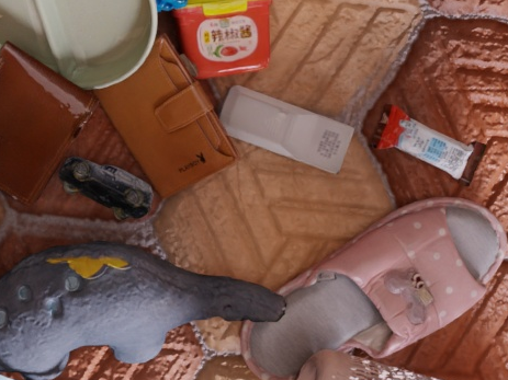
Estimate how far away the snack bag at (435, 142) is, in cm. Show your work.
Endpoints: (379, 123), (477, 166)
True size ≈ 10.2 cm
Size in the image = sqrt((477 - 379)^2 + (166 - 123)^2) = 107 px
Focal length ≈ 1010 px
Distance = focal length * true size / size in the image = 1010 * 10.2 / 107 = 96.3 cm
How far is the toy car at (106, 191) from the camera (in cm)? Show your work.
Endpoints: (63, 163), (151, 209)
True size ≈ 9.1 cm
Size in the image = sqrt((151 - 63)^2 + (209 - 163)^2) = 99 px
Distance = focal length * true size / size in the image = 1010 * 9.1 / 99 = 92.8 cm
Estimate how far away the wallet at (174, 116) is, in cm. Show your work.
Endpoints: (155, 38), (233, 162)
True size ≈ 13.2 cm
Size in the image = sqrt((233 - 155)^2 + (162 - 38)^2) = 146 px
Distance = focal length * true size / size in the image = 1010 * 13.2 / 146 = 91.3 cm
